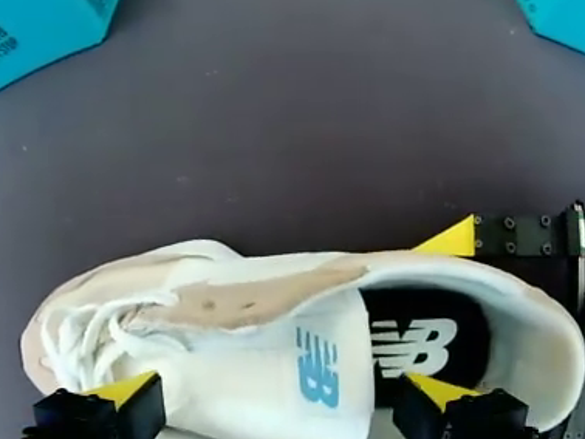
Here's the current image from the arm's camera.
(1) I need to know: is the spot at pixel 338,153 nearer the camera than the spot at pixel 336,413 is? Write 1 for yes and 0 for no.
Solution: 0
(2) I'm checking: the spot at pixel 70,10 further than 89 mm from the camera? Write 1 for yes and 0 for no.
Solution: 1
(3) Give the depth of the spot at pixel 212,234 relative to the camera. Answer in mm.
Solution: approx. 201 mm
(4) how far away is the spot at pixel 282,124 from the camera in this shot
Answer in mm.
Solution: approx. 210 mm
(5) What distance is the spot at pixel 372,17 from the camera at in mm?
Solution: approx. 223 mm
